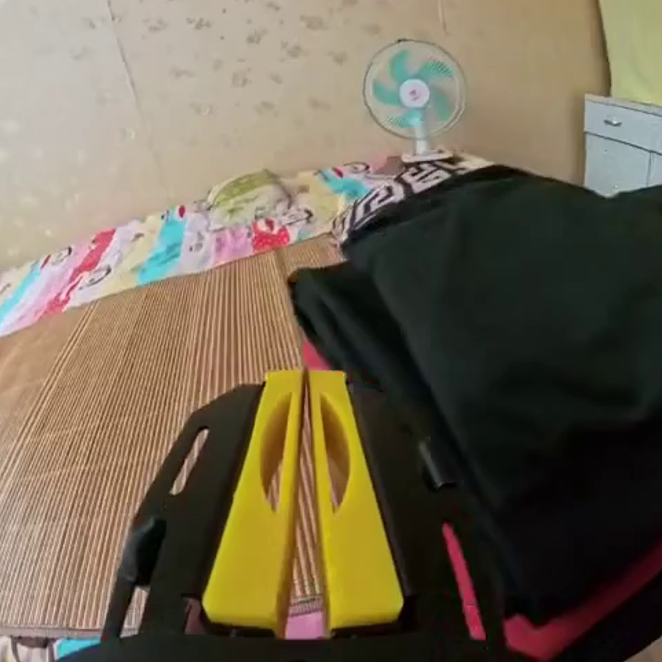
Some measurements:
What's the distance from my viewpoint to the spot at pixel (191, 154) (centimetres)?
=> Depth: 175.2 centimetres.
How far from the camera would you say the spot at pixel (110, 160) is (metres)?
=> It's 1.673 metres away.
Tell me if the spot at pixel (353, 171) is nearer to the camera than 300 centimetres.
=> yes
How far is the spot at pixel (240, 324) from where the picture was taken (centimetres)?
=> Somewhere near 84.3 centimetres.
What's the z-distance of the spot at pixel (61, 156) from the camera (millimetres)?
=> I'd say 1594 millimetres.
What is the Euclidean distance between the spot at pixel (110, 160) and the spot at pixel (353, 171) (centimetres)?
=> ~120.3 centimetres
